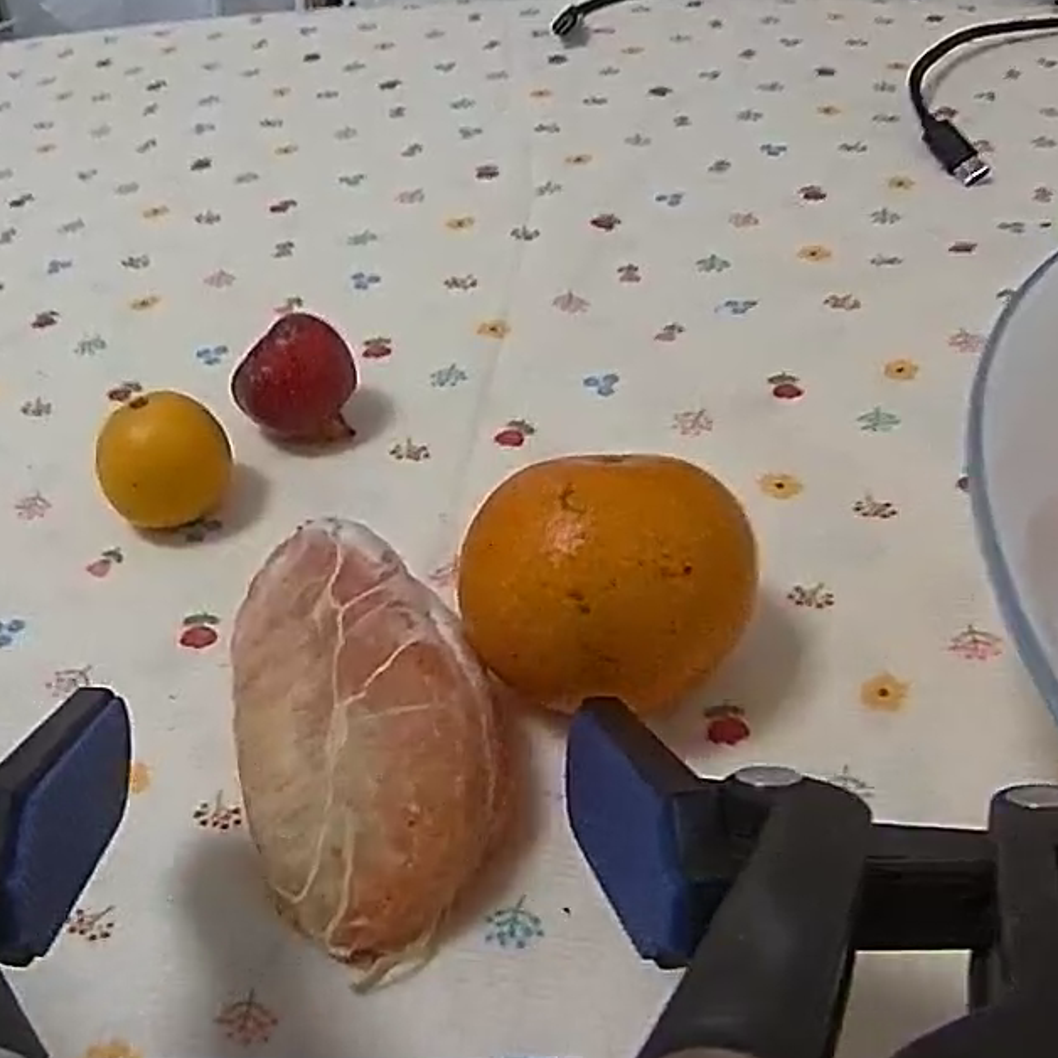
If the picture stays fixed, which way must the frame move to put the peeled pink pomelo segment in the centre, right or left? left
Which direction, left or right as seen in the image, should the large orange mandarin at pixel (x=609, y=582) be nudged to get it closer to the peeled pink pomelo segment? left
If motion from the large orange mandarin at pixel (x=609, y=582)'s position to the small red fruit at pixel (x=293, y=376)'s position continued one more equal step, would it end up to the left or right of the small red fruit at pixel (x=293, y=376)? left
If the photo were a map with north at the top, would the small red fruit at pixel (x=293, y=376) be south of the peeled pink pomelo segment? no
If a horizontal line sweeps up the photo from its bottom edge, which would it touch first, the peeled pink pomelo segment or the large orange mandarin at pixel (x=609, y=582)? the peeled pink pomelo segment
